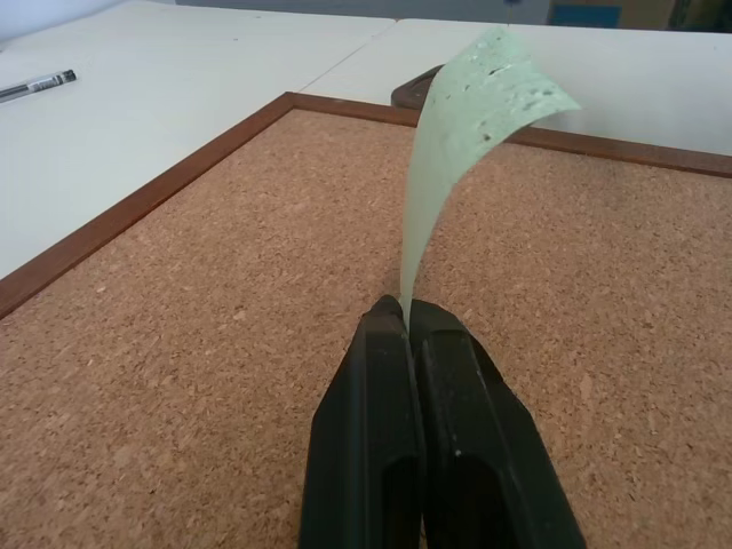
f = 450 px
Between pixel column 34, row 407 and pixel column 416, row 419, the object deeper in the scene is pixel column 34, row 407.
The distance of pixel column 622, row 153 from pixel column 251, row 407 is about 0.209 m.
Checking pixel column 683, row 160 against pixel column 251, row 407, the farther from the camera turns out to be pixel column 683, row 160.
